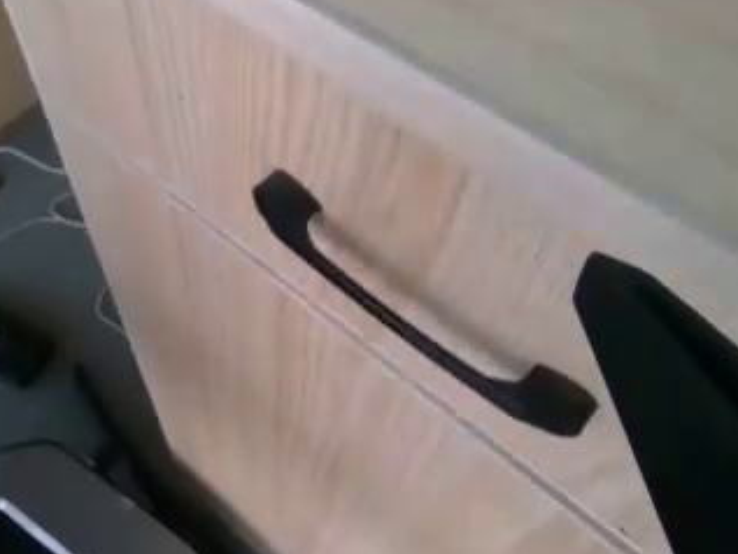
the drawer handle at pixel (394, 322) camera range: 291 mm.
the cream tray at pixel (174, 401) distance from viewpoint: Can't see any cream tray.
the spot at (98, 396) z distance from camera: 1090 mm.
